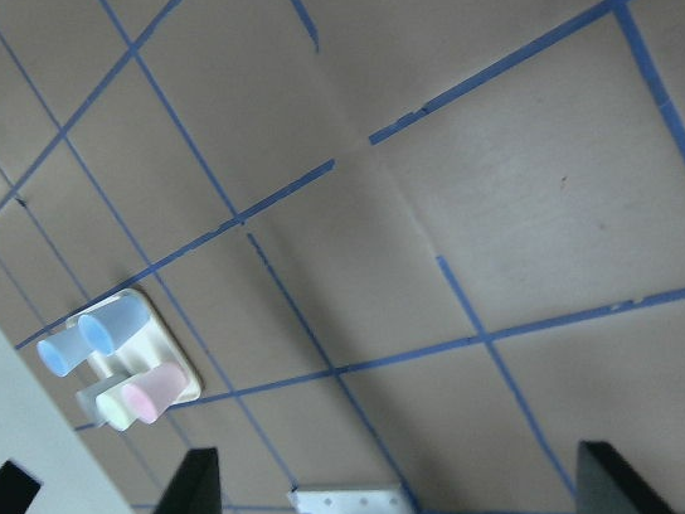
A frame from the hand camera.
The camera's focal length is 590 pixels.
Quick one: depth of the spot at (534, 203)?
51.9 cm

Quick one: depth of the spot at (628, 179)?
46.6 cm

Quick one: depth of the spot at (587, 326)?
54.6 cm

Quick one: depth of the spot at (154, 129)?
75.0 cm

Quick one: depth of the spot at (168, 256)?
86.7 cm

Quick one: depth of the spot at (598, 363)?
55.7 cm

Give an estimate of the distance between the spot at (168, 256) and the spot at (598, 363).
59.8 cm

